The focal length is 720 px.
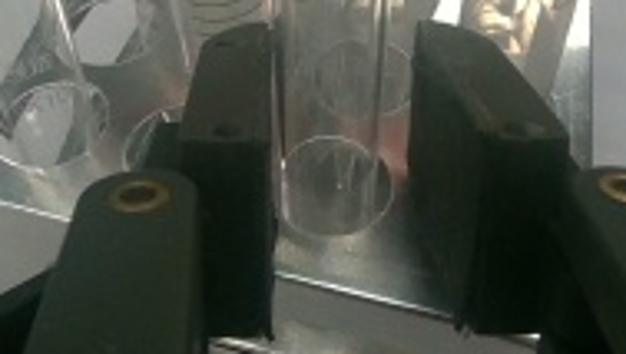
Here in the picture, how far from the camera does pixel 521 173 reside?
0.075m

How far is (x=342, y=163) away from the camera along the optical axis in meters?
0.089

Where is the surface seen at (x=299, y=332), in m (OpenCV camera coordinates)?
(-0.002, 0.024, 0.115)

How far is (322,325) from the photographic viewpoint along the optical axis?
0.111 meters

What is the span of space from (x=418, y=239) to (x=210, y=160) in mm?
33

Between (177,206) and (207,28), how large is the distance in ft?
0.114

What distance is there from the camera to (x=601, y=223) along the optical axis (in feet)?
0.223

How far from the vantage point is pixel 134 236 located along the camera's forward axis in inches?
2.60

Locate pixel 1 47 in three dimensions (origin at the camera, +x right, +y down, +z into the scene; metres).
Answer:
(-0.044, -0.018, 0.099)

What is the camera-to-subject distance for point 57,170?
112mm

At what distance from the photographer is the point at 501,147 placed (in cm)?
7.3

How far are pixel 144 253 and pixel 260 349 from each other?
56mm

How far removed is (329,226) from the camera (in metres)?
0.094

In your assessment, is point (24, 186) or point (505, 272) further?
point (24, 186)

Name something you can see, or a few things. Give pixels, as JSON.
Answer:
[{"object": "uncapped glass tube", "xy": [332, 77]}]

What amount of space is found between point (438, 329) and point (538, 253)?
0.082 ft
